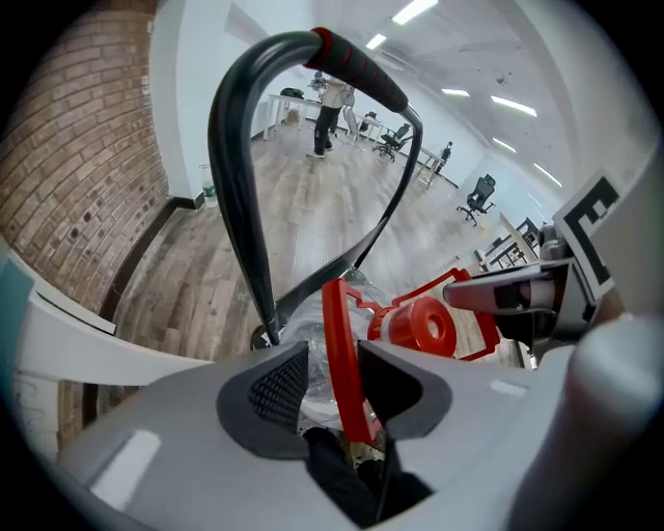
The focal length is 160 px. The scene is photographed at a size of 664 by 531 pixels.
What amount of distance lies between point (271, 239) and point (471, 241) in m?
3.157

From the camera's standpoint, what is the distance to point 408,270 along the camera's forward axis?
118.6 cm

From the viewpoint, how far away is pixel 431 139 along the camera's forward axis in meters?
4.001

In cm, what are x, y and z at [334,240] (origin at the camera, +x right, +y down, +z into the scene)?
(2.8, -18.2, 111.2)

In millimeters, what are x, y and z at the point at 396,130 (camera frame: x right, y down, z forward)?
(2157, -4425, 3926)

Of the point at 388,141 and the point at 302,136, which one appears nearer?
the point at 302,136

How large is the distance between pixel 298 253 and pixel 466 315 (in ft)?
4.996

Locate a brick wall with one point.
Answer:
(73, 197)

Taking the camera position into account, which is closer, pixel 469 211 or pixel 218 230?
pixel 218 230

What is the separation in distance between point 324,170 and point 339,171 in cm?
25.4

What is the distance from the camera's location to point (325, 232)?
1125 mm

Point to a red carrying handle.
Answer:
(339, 353)

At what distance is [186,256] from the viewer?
69.2cm

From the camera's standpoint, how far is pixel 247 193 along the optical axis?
91 millimetres

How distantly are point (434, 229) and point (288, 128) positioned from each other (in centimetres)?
367.0

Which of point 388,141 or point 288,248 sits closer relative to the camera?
point 288,248

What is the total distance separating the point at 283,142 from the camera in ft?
6.865

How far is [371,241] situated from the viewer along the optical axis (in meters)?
0.527

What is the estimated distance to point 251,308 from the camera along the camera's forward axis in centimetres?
68.1
